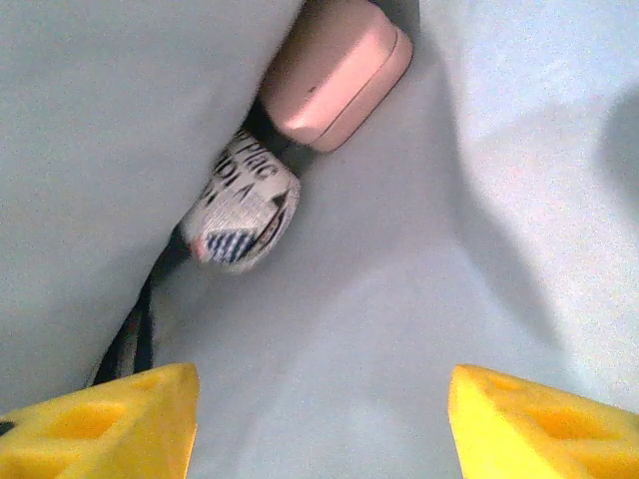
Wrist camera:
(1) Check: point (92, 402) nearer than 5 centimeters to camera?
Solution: nope
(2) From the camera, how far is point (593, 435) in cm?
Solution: 6.6
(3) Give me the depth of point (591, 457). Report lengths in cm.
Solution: 5.8
